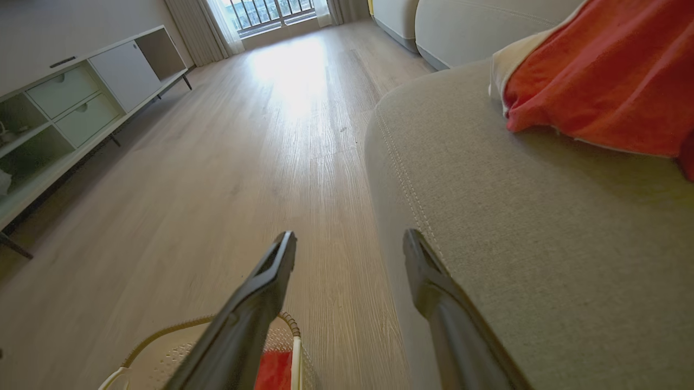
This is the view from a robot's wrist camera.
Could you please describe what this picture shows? The picture shows a gripper's two dark fingers above a living room floor, with a light-coloured basket below, a beige sofa bearing a red cloth on the right, and a low cabinet on the left.
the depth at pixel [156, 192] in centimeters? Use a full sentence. Seen from the camera, pixel [156, 192] lies at a depth of 108.9 cm.
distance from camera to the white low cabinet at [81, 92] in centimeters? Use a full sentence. The white low cabinet at [81, 92] appears at a camera distance of 124.0 cm.
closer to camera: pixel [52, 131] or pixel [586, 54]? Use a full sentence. Out of pixel [52, 131] and pixel [586, 54], closest to the camera is pixel [586, 54].
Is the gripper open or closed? The gripper is open.
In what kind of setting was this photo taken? It was taken in what appears to be a living room with a wood-look floor.
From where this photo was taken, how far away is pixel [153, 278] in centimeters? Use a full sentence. Measured from the camera, pixel [153, 278] is 73.8 cm away.
